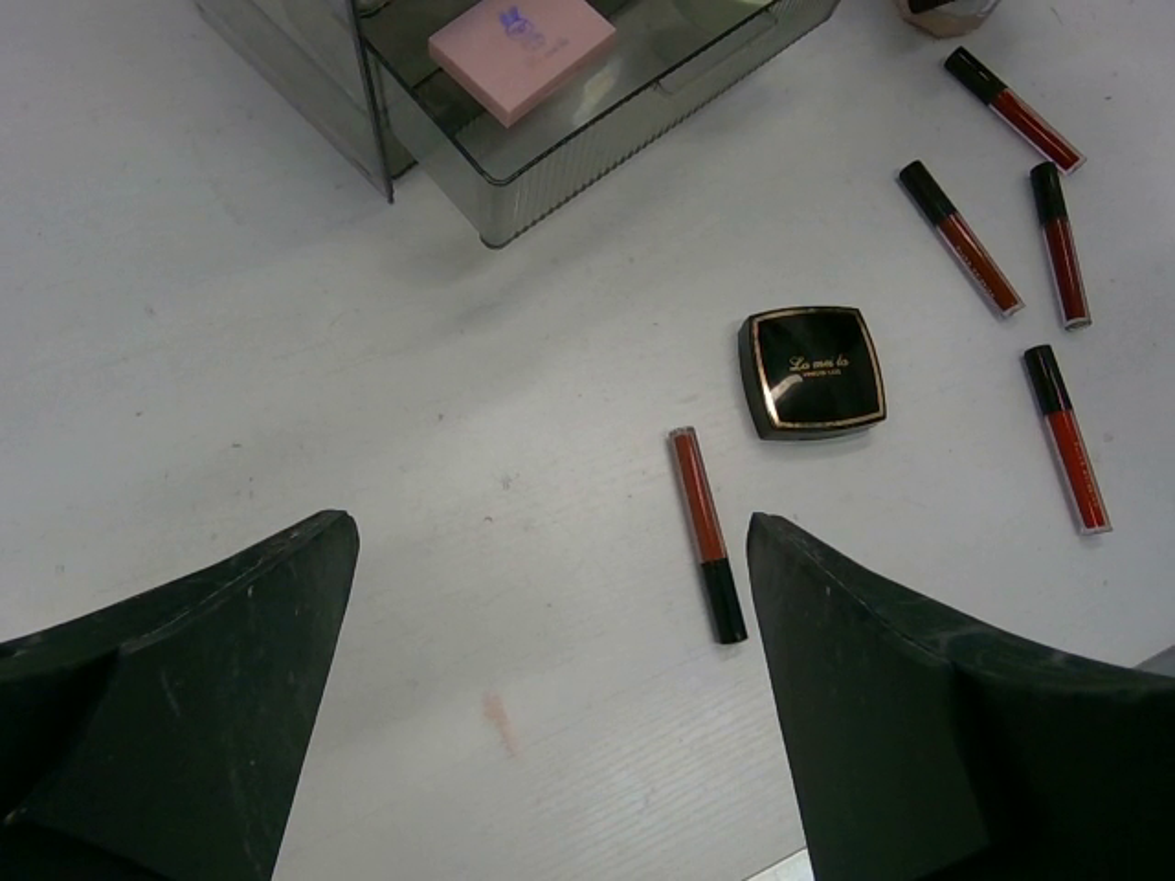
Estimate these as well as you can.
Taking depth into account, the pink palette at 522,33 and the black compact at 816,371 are 21.3 centimetres apart.
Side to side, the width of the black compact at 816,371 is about 7.1 centimetres.
